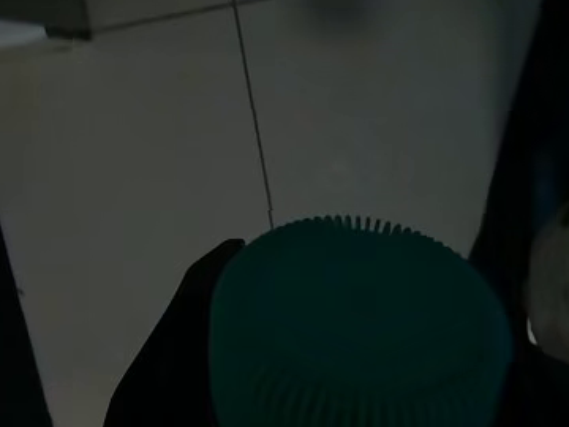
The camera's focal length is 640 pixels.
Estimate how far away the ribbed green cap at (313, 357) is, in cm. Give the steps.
True span ≈ 3.1 cm
Edges: (211, 328), (493, 410)
Span in pixels = sqrt((493 - 211)^2 + (410 - 328)^2) = 294 px
Distance = focal length * true span / span in pixels = 640 * 3.1 / 294 = 6.7 cm
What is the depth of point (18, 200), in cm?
71.4
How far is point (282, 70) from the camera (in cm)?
64.3
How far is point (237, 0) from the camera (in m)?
0.634
